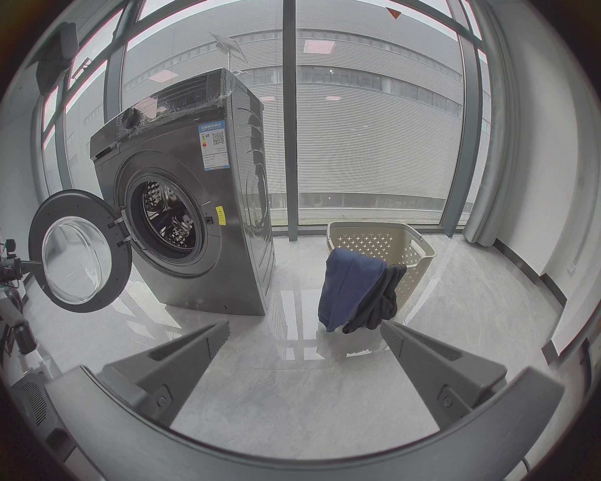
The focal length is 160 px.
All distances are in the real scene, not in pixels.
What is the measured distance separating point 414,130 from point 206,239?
4.870 feet

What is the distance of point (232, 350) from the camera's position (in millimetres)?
525

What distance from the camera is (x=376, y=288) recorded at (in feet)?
1.558

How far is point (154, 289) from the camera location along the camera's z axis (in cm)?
59.5

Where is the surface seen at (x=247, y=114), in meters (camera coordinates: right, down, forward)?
(-0.156, -0.368, 0.389)

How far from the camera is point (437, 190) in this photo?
1.176 meters

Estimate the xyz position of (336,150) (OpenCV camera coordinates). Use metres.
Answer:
(0.247, -0.622, 1.026)

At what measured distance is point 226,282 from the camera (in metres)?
0.540

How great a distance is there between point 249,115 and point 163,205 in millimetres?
644

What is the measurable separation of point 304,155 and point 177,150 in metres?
0.882

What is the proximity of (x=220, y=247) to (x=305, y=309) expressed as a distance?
46.2 centimetres

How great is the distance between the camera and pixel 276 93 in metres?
0.791

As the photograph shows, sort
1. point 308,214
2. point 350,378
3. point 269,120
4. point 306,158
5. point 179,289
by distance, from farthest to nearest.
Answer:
point 308,214 → point 306,158 → point 269,120 → point 179,289 → point 350,378

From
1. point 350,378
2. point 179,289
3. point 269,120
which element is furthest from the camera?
point 269,120

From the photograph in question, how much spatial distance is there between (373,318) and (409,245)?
34.6 centimetres

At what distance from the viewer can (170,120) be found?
0.263 metres

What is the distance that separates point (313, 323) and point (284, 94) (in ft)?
3.836

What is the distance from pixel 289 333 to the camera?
59.9 cm

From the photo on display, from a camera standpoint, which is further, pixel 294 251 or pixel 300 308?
pixel 294 251

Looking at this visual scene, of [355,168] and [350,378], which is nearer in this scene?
[350,378]

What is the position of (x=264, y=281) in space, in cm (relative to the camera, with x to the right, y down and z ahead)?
(-15.0, 16.8, 64.8)

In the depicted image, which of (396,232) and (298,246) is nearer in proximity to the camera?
(396,232)

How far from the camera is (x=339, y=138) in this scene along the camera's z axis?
3.227 ft
